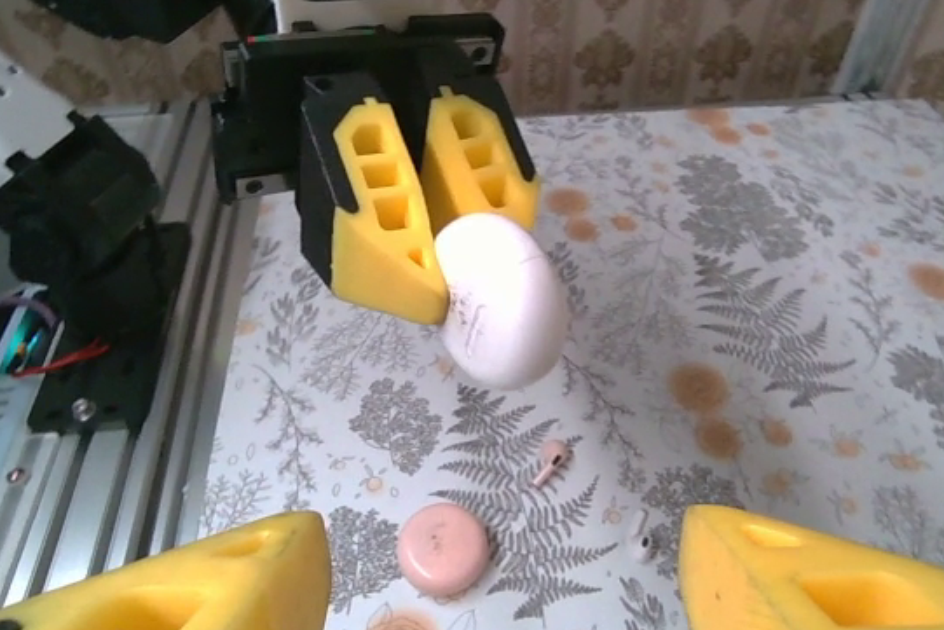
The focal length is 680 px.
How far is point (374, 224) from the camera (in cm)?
18.6
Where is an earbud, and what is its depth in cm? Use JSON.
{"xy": [555, 452], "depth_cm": 41.6}
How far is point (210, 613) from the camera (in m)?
0.065
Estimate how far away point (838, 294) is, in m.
0.532
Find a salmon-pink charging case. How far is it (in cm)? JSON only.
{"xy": [444, 540], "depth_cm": 36.6}
